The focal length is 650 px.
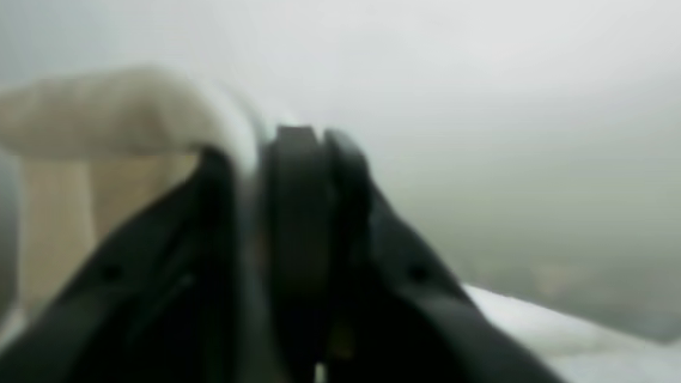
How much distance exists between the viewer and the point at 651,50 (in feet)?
1.494

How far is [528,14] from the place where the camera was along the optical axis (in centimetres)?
45.2

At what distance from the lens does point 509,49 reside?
46.3cm

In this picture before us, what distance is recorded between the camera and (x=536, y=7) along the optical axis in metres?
0.448

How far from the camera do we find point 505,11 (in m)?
0.452

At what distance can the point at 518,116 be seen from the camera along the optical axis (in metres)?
0.487

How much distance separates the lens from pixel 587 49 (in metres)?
0.459

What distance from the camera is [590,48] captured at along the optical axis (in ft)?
1.503

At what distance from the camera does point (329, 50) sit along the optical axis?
18.69 inches
